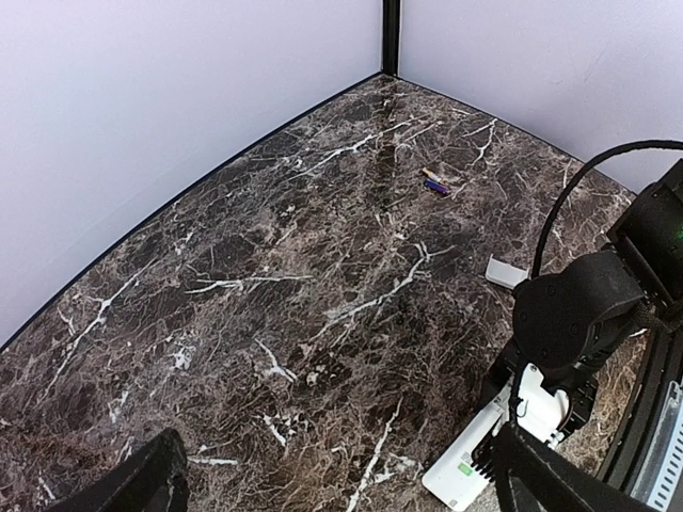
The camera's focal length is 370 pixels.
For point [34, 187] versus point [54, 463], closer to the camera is point [54, 463].
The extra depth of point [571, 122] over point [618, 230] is forty centimetres.
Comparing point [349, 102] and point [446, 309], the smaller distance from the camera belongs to point [446, 309].
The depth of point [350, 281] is forty-five centimetres.
